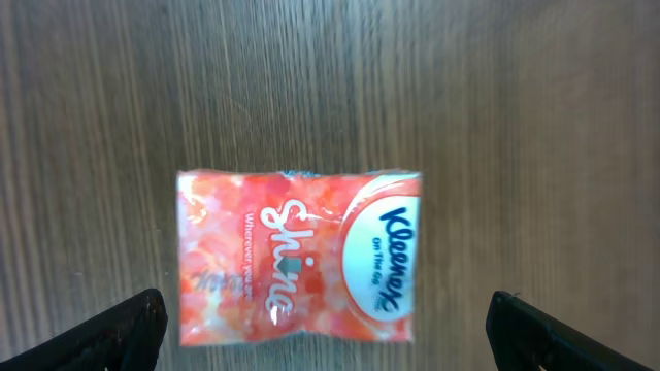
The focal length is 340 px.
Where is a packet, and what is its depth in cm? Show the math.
Position in the image: (299, 241)
Opposite edges: (179, 258), (415, 258)
Apparent size = 415 - 179 = 236 px
Physical size ≈ 6.7 cm
Depth = focal length × physical size / apparent size = 340 × 6.7 / 236 = 9.7 cm
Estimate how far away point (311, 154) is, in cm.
12.6
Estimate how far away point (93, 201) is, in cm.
12.6
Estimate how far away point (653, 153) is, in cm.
12.9
